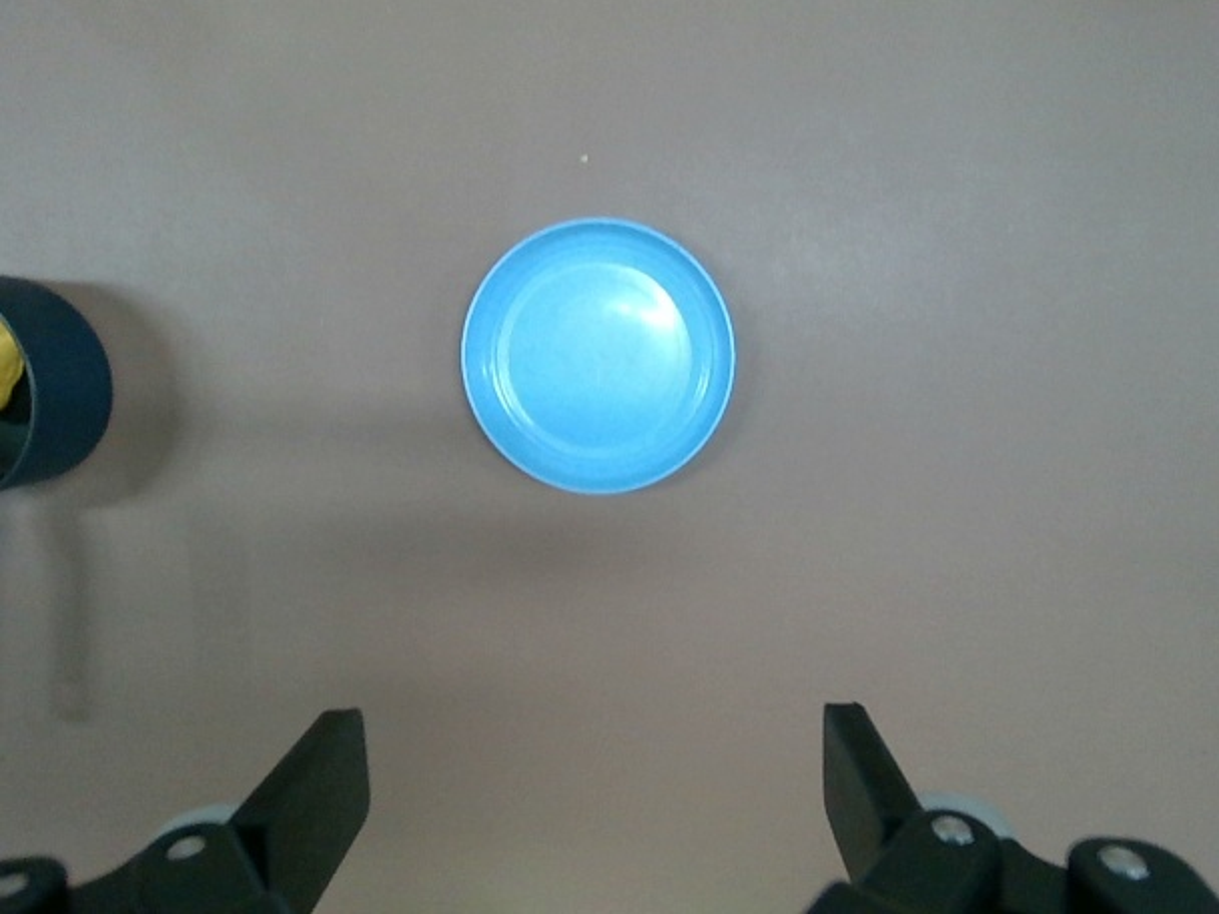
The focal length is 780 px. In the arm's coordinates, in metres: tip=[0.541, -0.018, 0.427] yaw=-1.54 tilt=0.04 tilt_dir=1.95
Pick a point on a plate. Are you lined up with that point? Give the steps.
Plate: pixel (598, 341)
Going straight down, the gripper lands at: (648, 443)
Error right in the image ≈ -0.037 m
Error up in the image ≈ 0.075 m
Image right, in the arm's axes = (cos(yaw), sin(yaw)) = (cos(-1.54), sin(-1.54)) = (0.031, -1.000)
Image up, in the arm's axes = (-sin(yaw), cos(yaw)) = (1.000, 0.031)
Move = error right · image right + error up · image up = -0.037 · (0.031, -1.000) + 0.075 · (1.000, 0.031) = (0.074, 0.039) m
Target = tip + move = (0.541, -0.018) + (0.074, 0.039) = (0.615, 0.021) m
Distance to move = √(0.074² + 0.039²) = 0.084 m
Lined up (within 0.02 m)? 0.084 ≥ 0.02, so no
